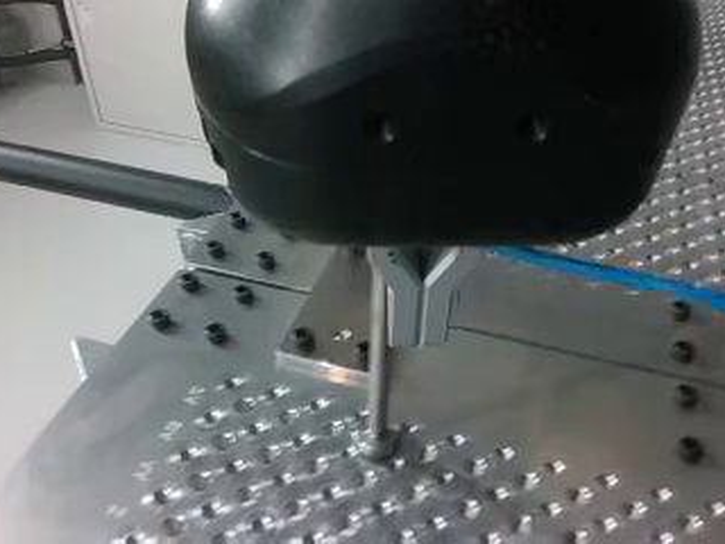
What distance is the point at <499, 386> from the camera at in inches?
The depth of the point at <499, 386> is 12.1 inches.

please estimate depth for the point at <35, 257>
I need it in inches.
Looking through the camera, the point at <35, 257> is about 59.2 inches away.

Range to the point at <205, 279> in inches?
The point at <205, 279> sits 14.2 inches from the camera.

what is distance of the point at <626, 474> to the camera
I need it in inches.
As far as I can tell, the point at <626, 474> is 10.7 inches from the camera.

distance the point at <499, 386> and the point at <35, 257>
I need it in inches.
The point at <35, 257> lies at a distance from the point at <499, 386> of about 56.1 inches.

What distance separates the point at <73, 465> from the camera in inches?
Relative to the camera, the point at <73, 465> sits at a depth of 10.6 inches.

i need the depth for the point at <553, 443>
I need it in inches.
From the viewpoint of this photo, the point at <553, 443> is 11.1 inches away.

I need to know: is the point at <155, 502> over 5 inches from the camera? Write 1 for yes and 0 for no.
1

